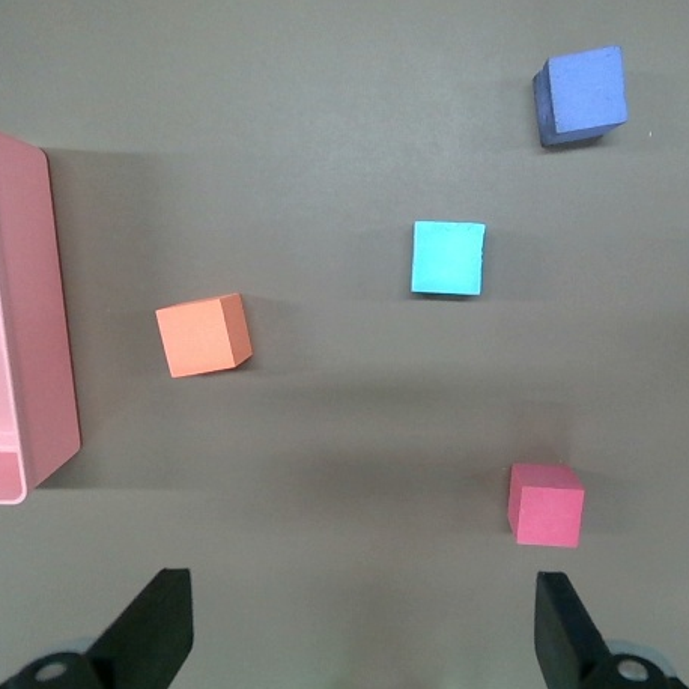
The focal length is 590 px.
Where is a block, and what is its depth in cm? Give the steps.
Pixel: (581, 88)
Edges: (536, 104), (625, 87)
Size in the image = √((625 - 536)² + (104 - 87)²) = 91 px
True size ≈ 7.2 cm
Depth = focal length · true size / size in the image = 590 · 7.2 / 91 = 46.7 cm
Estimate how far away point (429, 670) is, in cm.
64.3
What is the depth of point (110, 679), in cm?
11.1
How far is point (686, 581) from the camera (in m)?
0.62
